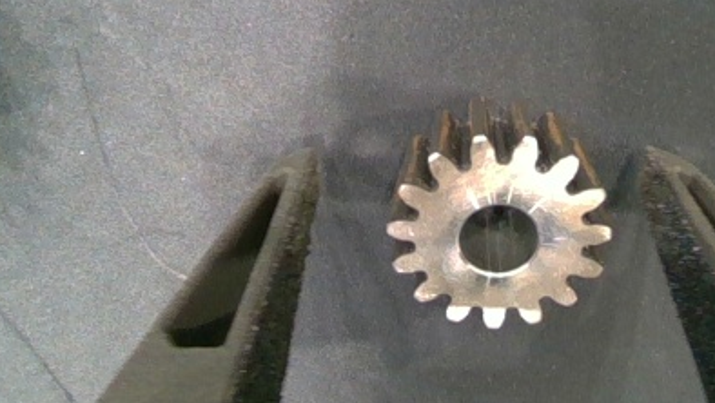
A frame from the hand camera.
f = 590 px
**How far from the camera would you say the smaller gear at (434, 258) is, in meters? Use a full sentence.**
From where the picture was taken, the smaller gear at (434, 258) is about 0.112 meters away.

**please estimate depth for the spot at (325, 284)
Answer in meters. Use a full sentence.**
The z-distance from the camera to the spot at (325, 284) is 0.150 meters.

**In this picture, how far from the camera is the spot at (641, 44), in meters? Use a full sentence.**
The spot at (641, 44) has a depth from the camera of 0.111 meters.

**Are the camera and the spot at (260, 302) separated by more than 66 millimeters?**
yes

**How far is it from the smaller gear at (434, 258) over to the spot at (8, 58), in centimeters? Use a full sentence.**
The 3D distance between the smaller gear at (434, 258) and the spot at (8, 58) comes to 10.2 centimeters.

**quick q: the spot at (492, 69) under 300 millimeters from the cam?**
yes

